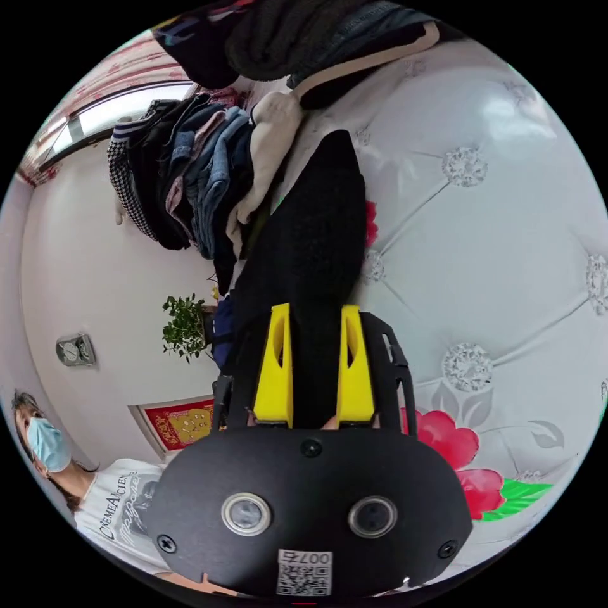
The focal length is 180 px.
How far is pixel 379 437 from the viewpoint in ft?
0.145
